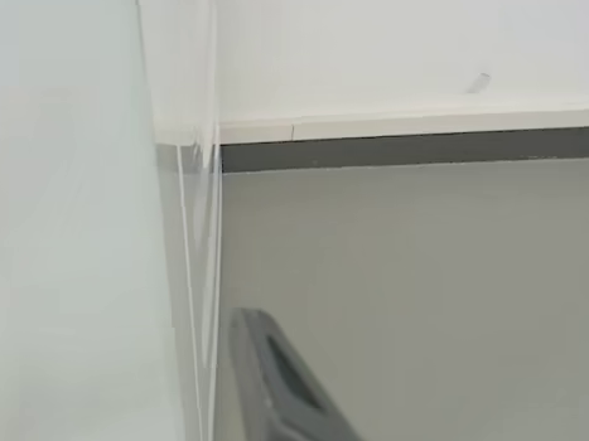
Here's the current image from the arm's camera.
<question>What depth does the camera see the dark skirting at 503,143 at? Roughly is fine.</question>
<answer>About 88 cm from the camera.</answer>
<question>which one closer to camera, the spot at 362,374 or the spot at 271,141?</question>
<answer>The spot at 362,374, by the look of it.</answer>
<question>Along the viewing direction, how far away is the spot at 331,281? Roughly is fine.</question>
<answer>Roughly 73 cm.</answer>
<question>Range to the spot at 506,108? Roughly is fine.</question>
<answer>The camera is 86 cm from the spot at 506,108.</answer>
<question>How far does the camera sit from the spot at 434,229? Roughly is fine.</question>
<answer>The camera is 80 cm from the spot at 434,229.</answer>
